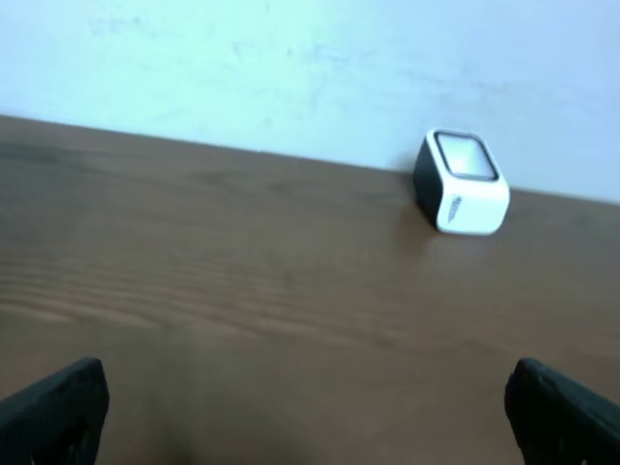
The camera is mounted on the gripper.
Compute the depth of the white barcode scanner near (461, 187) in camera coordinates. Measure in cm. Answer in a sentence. Relative to the camera, the white barcode scanner near (461, 187) sits at a depth of 47.0 cm.
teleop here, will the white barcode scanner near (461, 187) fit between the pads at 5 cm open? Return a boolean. false
